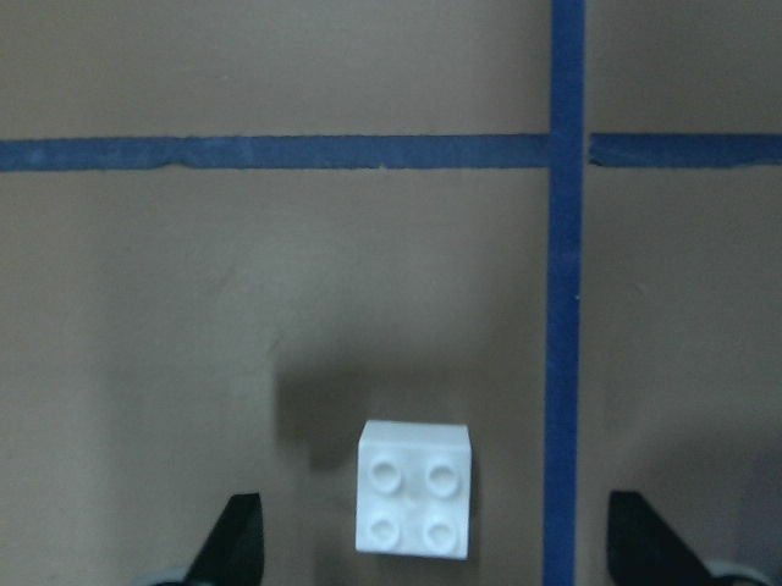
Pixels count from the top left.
Measured across, the white block at (413, 464) comes to 3.0 centimeters.
The estimated depth of the white block at (413, 464) from the camera is 15.0 centimeters.
